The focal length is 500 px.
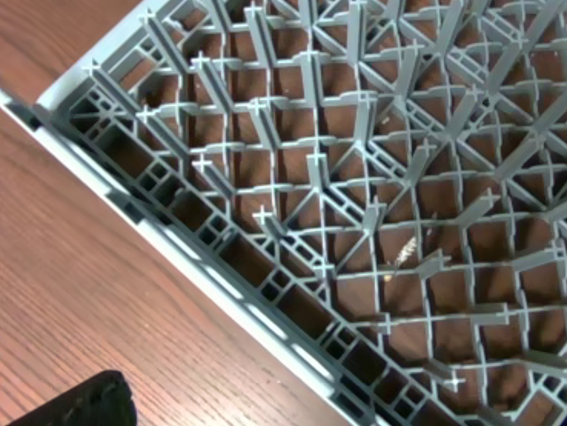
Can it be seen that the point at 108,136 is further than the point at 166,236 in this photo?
Yes

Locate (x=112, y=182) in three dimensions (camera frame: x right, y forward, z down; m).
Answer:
(-0.108, 0.338, -0.020)

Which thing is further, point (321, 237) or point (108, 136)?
point (108, 136)

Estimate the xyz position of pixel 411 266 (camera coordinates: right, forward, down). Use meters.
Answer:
(0.102, 0.387, 0.043)

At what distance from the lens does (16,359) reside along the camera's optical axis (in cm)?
42.1

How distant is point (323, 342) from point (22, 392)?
9.41 inches

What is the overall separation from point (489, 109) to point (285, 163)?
17.9cm

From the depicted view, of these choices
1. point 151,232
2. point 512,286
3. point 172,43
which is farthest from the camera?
point 172,43

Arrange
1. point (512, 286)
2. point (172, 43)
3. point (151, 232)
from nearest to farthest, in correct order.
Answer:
1. point (151, 232)
2. point (512, 286)
3. point (172, 43)

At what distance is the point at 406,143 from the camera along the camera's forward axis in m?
0.404

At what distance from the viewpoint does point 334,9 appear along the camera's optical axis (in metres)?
0.439

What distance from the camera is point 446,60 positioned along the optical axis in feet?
1.367

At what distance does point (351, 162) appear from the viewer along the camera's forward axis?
16.09 inches

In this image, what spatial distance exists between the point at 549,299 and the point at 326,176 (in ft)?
0.665

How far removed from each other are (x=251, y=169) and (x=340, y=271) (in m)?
0.111

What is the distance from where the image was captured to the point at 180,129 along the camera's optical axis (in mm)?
427

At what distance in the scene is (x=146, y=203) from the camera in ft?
1.308

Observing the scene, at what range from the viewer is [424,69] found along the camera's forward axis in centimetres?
42.1

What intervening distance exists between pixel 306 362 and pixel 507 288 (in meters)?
0.179

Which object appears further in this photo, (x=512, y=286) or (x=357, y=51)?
(x=357, y=51)

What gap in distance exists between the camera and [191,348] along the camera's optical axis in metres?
0.406

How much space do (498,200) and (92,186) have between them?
300mm

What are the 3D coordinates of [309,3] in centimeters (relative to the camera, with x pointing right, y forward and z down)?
(2.3, 43.0, -18.0)
